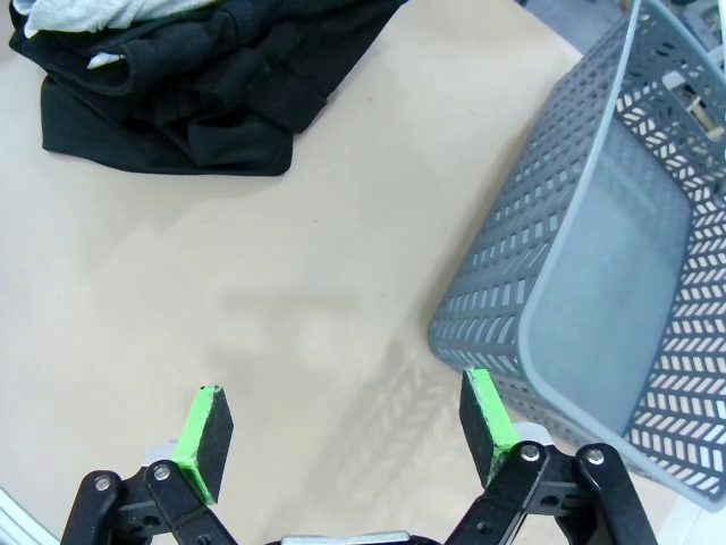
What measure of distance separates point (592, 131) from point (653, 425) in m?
0.243

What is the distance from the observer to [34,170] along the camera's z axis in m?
0.220

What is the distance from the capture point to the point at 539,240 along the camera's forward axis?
16.6 cm

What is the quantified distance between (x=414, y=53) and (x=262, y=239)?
0.186 meters

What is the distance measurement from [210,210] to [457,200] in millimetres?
165

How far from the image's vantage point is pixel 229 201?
0.809ft

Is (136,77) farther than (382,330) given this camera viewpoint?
No

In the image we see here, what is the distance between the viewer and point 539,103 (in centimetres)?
30.6

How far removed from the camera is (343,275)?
0.838 ft

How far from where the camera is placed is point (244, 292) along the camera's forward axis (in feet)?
0.795

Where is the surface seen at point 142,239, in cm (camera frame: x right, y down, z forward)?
(-13.8, -2.6, 23.3)

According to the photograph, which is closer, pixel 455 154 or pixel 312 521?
pixel 312 521

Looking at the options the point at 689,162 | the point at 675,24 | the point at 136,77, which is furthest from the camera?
the point at 689,162

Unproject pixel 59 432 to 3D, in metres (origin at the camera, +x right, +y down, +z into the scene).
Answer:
(-0.200, 0.100, 0.206)

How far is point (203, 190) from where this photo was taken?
0.244 metres

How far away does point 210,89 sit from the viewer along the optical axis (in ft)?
0.603

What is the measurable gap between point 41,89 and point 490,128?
344mm

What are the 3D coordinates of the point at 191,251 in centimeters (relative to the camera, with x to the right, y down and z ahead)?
(-10.5, -1.8, 23.9)

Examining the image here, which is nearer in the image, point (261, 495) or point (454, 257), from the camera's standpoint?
point (261, 495)

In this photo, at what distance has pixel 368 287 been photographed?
258 millimetres

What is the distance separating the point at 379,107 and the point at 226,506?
28.7 centimetres

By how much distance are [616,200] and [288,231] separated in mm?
272

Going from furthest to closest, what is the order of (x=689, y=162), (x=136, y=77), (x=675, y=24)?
(x=689, y=162), (x=675, y=24), (x=136, y=77)
